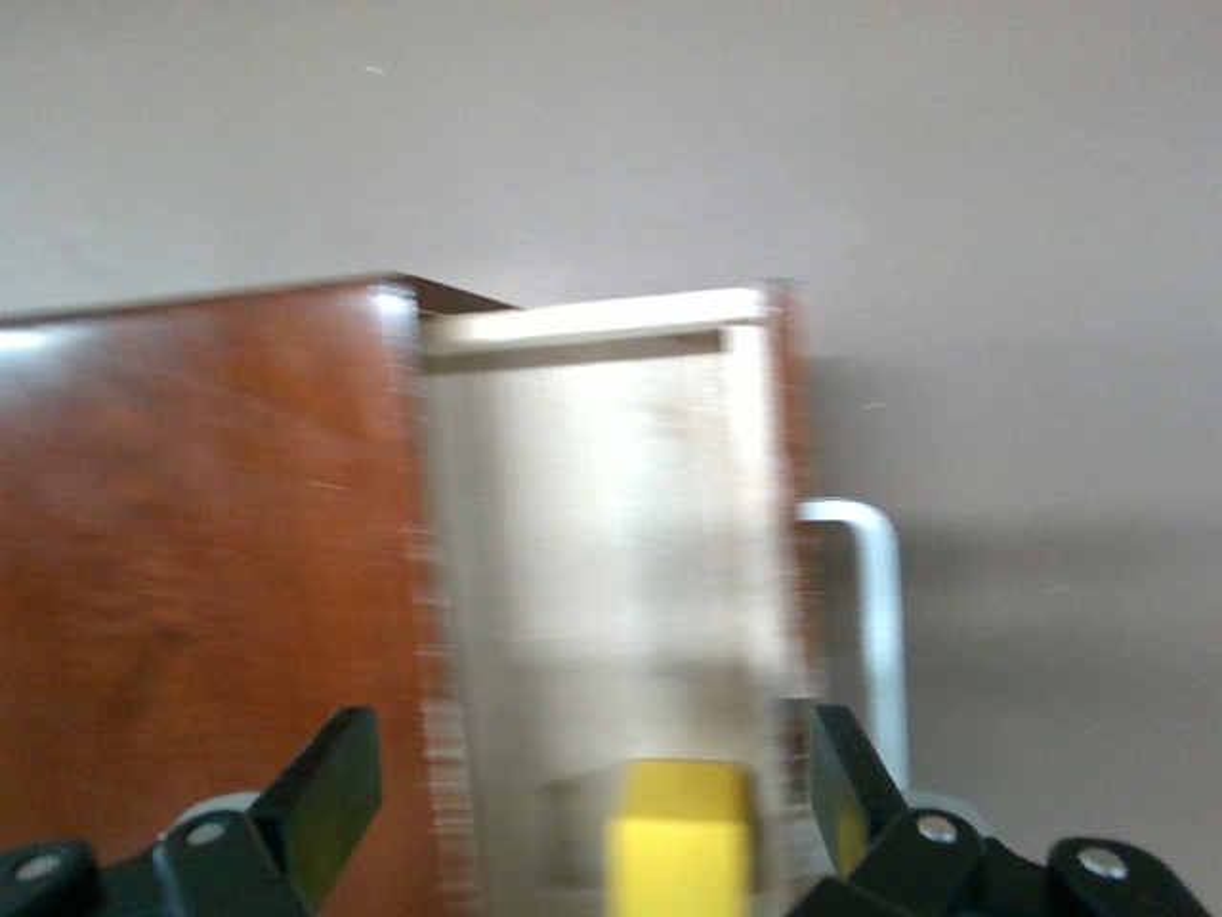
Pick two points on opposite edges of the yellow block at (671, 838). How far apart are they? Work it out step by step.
True span ≈ 5.0 cm
Opposite edges: (606, 838), (751, 838)
Span in the image = 751 - 606 = 145 px
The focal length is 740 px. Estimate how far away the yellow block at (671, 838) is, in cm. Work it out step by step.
Distance = focal length * true span / span in the image = 740 * 5.0 / 145 = 25.5 cm
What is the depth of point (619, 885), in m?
0.257
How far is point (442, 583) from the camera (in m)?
0.251
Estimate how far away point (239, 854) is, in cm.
10.1
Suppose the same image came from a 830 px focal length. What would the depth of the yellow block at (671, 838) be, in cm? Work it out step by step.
Distance = focal length * true span / span in the image = 830 * 5.0 / 145 = 28.6 cm
